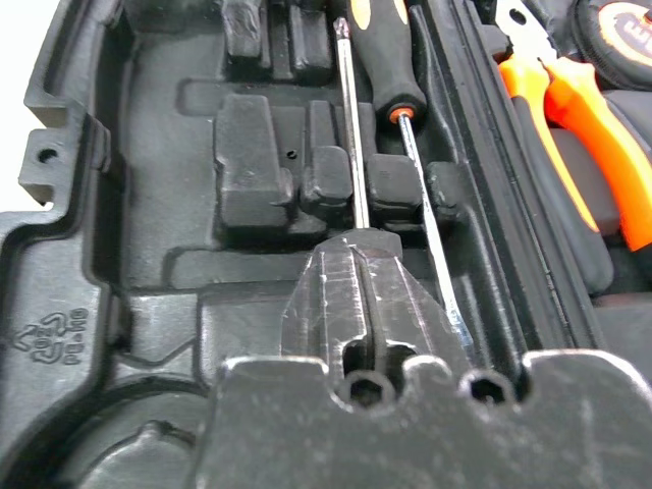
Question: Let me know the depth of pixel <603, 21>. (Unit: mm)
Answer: Around 184 millimetres

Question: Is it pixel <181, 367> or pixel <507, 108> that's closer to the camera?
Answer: Pixel <181, 367>

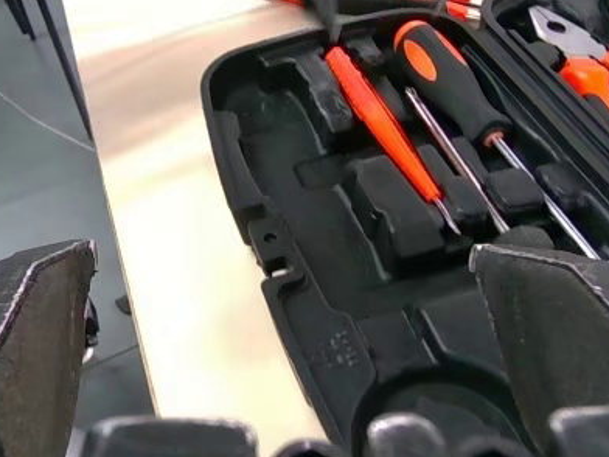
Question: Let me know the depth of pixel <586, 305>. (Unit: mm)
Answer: Around 77 millimetres

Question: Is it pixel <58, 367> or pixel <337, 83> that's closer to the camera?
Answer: Pixel <58, 367>

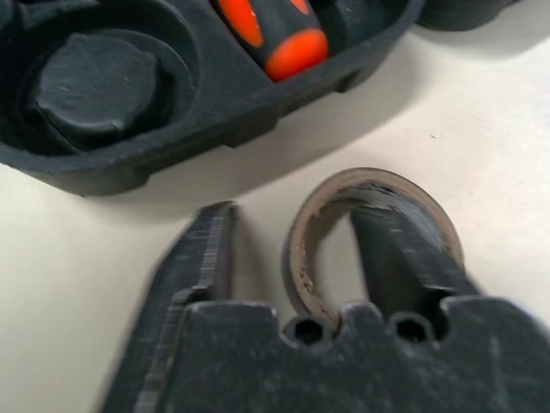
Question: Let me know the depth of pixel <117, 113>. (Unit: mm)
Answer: Around 94 millimetres

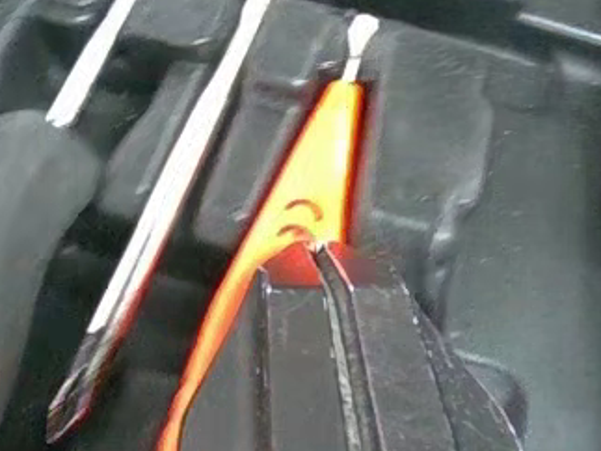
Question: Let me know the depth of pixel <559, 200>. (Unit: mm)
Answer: Around 133 millimetres

